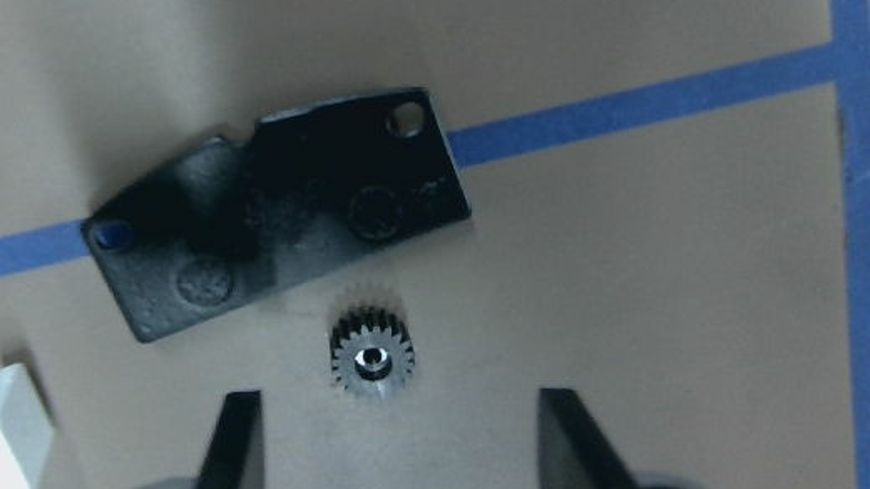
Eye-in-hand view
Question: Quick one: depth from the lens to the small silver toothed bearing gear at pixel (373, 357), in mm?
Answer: ~201 mm

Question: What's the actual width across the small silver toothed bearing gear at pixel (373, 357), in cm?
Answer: ~2.1 cm

